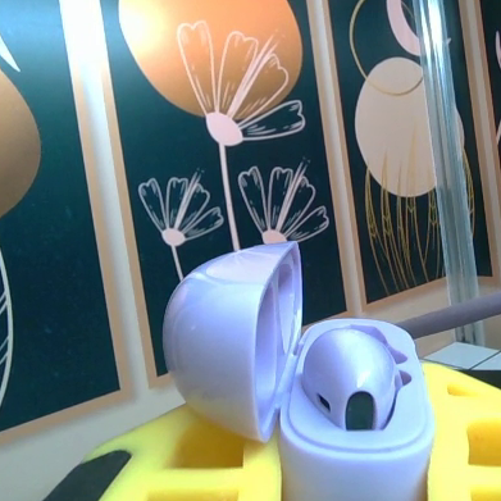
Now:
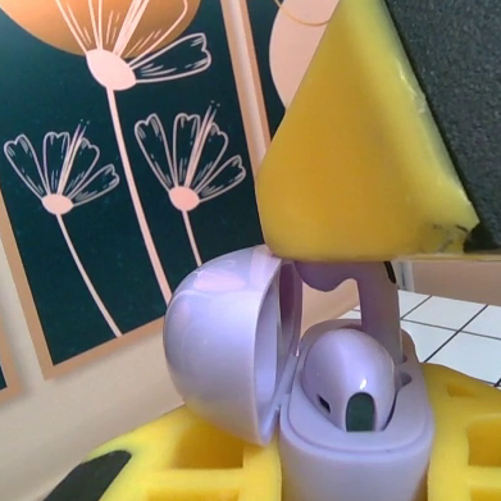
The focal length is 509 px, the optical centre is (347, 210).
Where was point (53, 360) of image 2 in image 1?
[157, 371]
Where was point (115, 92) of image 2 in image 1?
[226, 147]
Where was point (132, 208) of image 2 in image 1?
[231, 245]
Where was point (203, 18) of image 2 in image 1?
[300, 88]
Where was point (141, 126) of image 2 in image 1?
[244, 176]
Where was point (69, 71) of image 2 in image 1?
[192, 129]
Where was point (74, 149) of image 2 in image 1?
[191, 192]
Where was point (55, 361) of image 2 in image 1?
[159, 373]
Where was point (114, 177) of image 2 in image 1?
[219, 218]
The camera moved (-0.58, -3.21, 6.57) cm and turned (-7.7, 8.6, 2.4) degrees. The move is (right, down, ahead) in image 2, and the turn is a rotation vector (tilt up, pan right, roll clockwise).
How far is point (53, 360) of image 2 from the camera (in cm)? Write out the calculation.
In image 1: (157, 371)
Lens distortion: small
With the camera's turn undone = (157, 371) rotated by (7.7, -8.6, -2.4) degrees = (79, 316)
Disparity in y = 316 − 360 = -44 px
Pixels from centre = 316 − 210 = 106 px
Depth = (focal length × move down − pixels from centre × move ahead) / disparity = (509 × (-3.21) − 106 × 6.57) / (-44) = (-1633.89 − 696.42) / (-44) = -2330.31 / (-44) = 53.0 cm
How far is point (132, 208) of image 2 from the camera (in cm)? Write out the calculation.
In image 1: (231, 245)
Lens distortion: small
With the camera's turn undone = (231, 245) rotated by (7.7, -8.6, -2.4) degrees = (147, 183)
Disparity in y = 183 − 208 = -25 px
Pixels from centre = 183 − 210 = -27 px
Depth = (focal length × move down − pixels from centre × move ahead) / disparity = (509 × (-3.21) − (-27) × 6.57) / (-25) = (-1633.89 − (-177.39)) / (-25) = -1456.5 / (-25) = 58.3 cm
